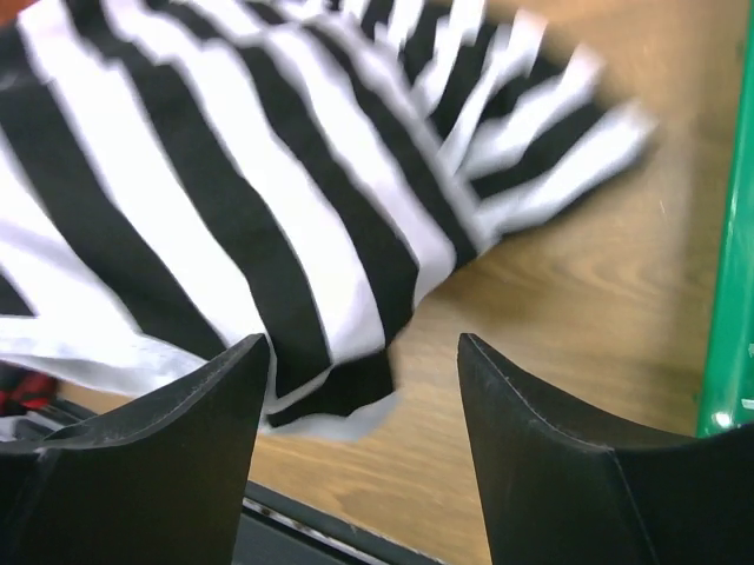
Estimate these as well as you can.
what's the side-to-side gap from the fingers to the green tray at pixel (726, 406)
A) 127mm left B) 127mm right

B)

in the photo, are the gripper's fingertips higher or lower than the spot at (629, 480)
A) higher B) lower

A)

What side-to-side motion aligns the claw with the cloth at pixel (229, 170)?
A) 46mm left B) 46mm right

A)

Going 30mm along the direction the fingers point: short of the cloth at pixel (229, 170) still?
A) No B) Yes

B)

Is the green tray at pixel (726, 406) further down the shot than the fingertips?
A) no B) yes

B)

